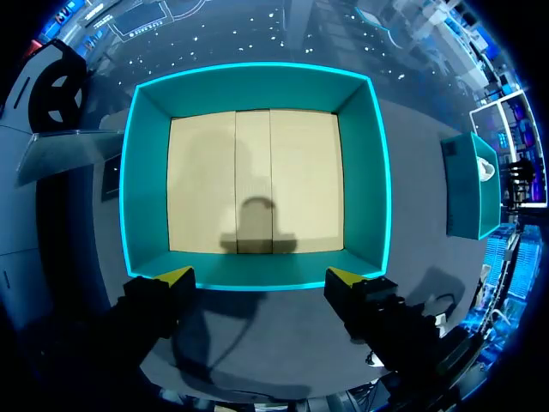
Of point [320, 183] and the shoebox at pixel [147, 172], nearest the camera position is the shoebox at pixel [147, 172].
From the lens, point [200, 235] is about 332 millimeters away.
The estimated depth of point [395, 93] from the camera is 344 millimeters.
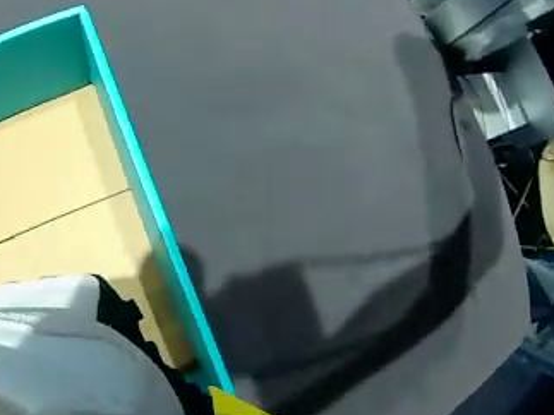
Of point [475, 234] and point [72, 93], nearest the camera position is point [72, 93].
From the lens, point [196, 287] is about 379 millimeters away.
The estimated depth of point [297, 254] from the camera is 429 millimeters.
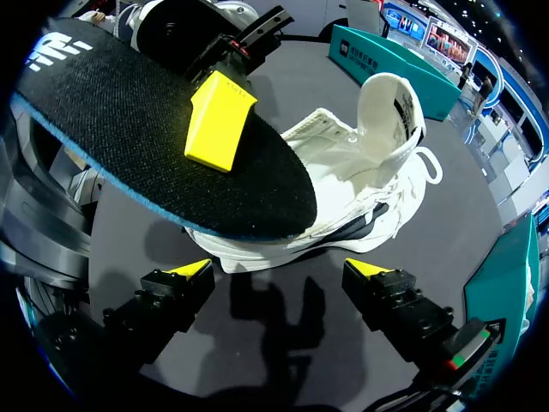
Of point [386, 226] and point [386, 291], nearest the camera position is point [386, 291].
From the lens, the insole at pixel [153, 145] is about 49 millimeters away.
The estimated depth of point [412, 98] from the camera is 68 millimeters.
